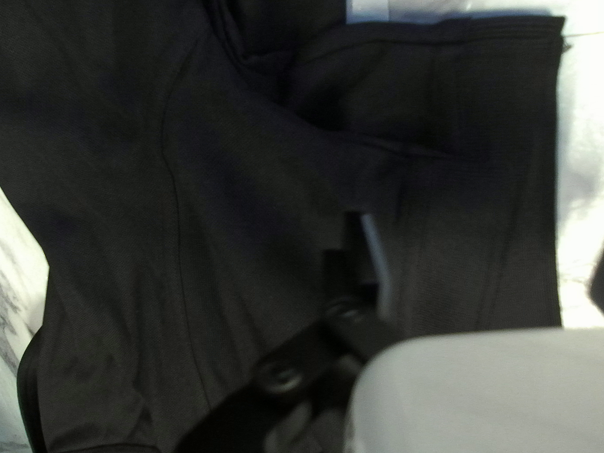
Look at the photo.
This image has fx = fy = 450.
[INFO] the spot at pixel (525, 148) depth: 15.9 cm
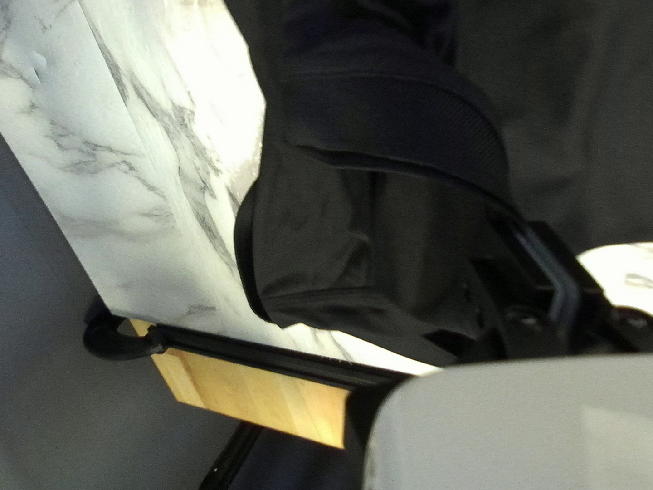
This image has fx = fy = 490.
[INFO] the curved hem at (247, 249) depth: 31.8 cm
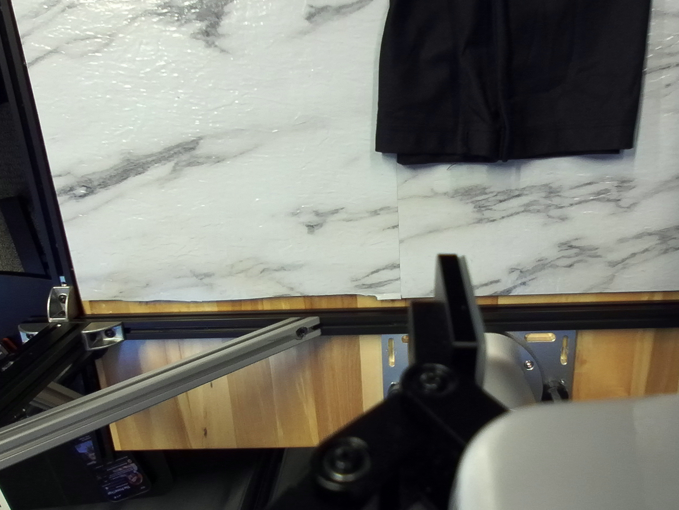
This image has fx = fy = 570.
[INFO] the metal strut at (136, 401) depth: 45.5 cm
